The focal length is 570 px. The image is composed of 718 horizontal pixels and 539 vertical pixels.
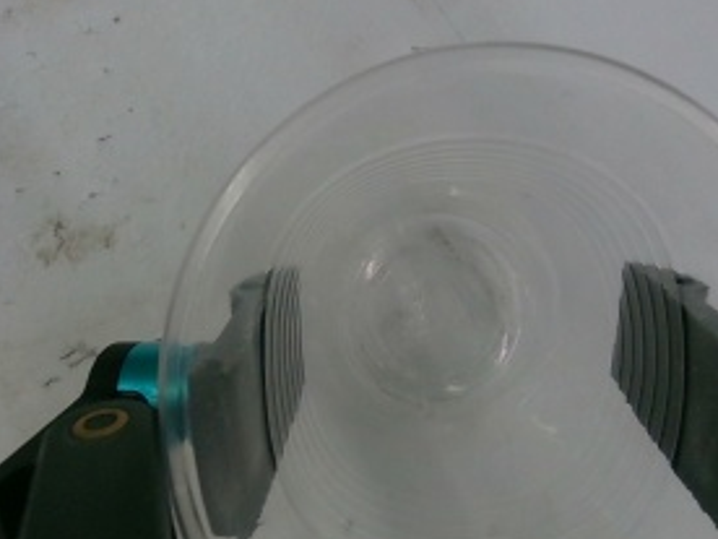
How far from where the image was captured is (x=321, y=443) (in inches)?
5.25

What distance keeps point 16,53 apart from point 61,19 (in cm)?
1.5

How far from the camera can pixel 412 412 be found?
0.136 metres

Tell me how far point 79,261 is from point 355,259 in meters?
0.075

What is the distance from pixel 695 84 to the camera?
15.7 cm

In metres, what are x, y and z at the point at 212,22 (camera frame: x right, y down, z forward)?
(-0.041, -0.070, 0.164)

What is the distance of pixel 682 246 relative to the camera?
14.2 cm

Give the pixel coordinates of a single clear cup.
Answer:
[487,321]

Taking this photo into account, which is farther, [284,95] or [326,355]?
[284,95]

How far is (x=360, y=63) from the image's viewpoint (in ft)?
0.527

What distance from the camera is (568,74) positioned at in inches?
6.12

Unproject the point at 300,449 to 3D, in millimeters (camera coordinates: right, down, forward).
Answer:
(-13, 42, 133)

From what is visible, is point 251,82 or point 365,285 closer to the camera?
point 365,285

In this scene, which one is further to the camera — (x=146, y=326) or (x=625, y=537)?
(x=146, y=326)

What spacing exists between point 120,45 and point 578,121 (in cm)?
12.8

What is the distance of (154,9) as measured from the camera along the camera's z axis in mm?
165

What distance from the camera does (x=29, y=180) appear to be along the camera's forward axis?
0.158 metres

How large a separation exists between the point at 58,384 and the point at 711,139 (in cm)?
19.0
